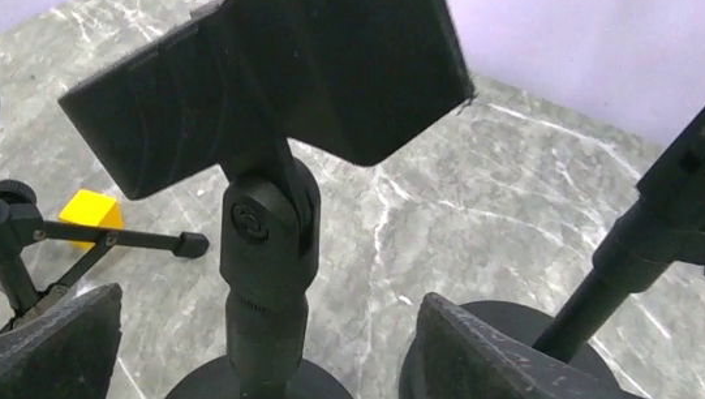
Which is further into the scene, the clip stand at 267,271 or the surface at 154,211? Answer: The surface at 154,211 is the more distant one.
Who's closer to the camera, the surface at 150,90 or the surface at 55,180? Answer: The surface at 150,90 sits closer.
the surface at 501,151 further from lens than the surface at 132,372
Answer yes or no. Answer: Yes
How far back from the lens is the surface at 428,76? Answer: Close to 8.6 centimetres.
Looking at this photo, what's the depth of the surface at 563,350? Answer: Approximately 25.2 centimetres.
